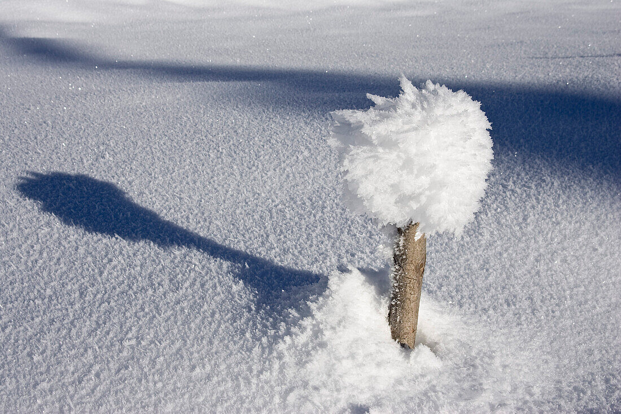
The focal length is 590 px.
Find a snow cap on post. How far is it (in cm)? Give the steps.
Position in the image: (416, 157)
Endpoints: (331, 142), (490, 167)
Apparent span = √((490 − 331)² + (167 − 142)²) = 161 px
True span ≈ 20.0 cm
Depth = focal length × true span ÷ apparent span = 590 × 20.0 ÷ 161 = 73.3 cm
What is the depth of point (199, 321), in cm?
89.9
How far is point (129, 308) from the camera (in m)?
0.93
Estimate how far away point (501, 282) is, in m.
1.00
